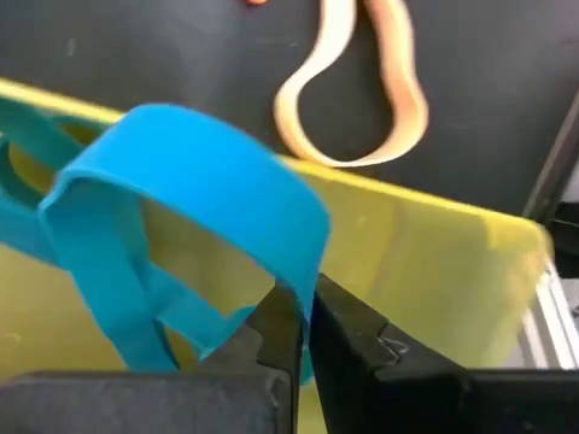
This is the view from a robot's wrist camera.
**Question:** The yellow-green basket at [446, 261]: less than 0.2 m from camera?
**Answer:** yes

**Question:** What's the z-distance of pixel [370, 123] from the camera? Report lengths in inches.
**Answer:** 6.4

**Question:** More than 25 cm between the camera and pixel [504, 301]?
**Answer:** no

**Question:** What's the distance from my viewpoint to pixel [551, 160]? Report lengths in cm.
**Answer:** 20.6

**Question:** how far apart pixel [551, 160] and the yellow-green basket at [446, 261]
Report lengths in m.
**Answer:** 0.102

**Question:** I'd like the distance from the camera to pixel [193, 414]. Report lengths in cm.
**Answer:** 3.4

